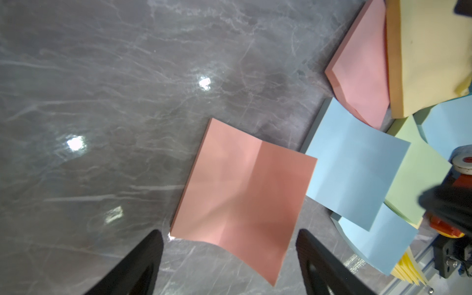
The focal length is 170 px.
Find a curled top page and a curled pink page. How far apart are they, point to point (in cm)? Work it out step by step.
Curled top page: at (359, 155), depth ~ 14.3 cm
Curled pink page: at (241, 201), depth ~ 11.8 cm
Offset across the image ~ 10.8 cm
Depth offset = 14.3 - 11.8 = 2.5 cm
Total distance = sqrt(offset across the image**2 + depth offset**2) = sqrt(10.8**2 + 2.5**2) = 11.1 cm
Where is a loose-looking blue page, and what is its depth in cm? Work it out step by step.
Location: (381, 245)
Opposite edges: (354, 252), (388, 208)
Apparent size = sqrt((388 - 354)**2 + (252 - 208)**2) = 56 px
Actual size ~ 5.5 cm
Depth = focal length * actual size / apparent size = 170 * 5.5 / 56 = 16.7 cm
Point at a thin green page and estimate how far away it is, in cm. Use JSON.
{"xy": [423, 169], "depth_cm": 17.5}
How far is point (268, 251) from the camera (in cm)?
10.3
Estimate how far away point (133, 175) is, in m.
0.10
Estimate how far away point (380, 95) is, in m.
0.15
